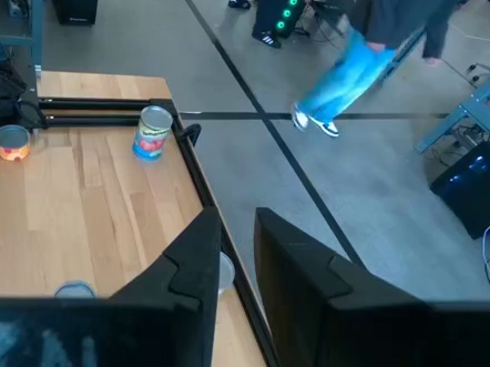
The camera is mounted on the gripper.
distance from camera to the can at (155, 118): 29.7 in
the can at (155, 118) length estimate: 4.5 in
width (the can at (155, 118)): 2.4 in
